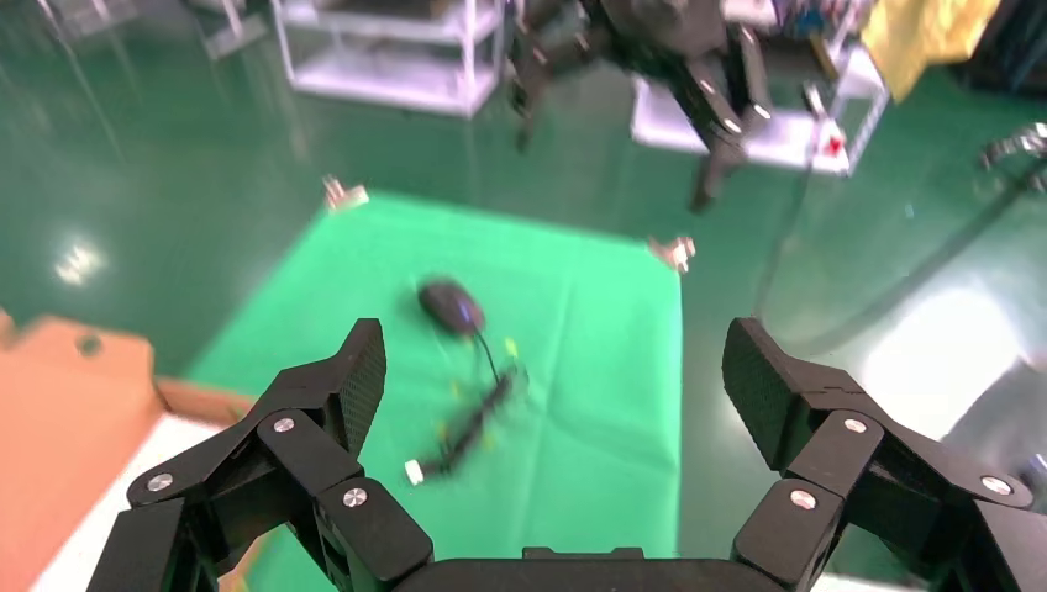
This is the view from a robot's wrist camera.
The span of the mouse at column 445, row 299 from edge to edge is 5.3 cm.
Relative to the camera, the mouse at column 445, row 299 sits at a depth of 66.1 cm.
From one end to the other, the mouse at column 445, row 299 is roughly 9.2 cm.
